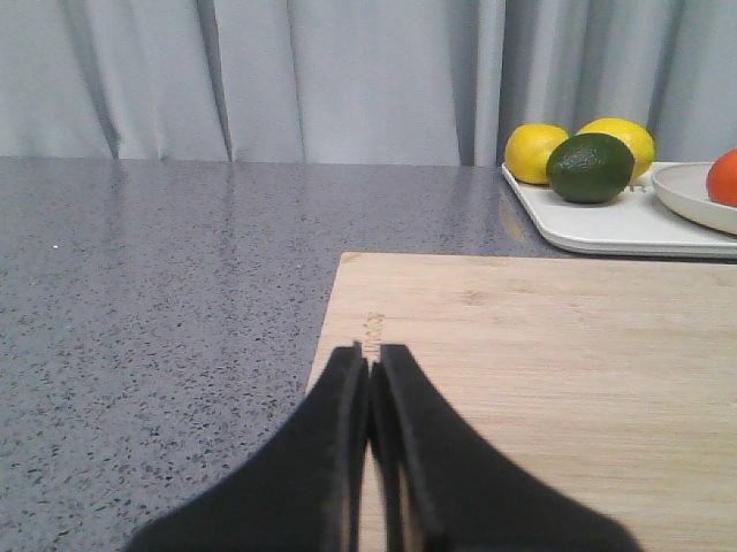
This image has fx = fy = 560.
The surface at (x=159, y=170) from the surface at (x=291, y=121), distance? approx. 6.4 inches
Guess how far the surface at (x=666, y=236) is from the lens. approx. 18.0 inches
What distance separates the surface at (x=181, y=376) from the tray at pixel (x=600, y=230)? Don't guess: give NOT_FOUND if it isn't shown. approx. 13.9 inches
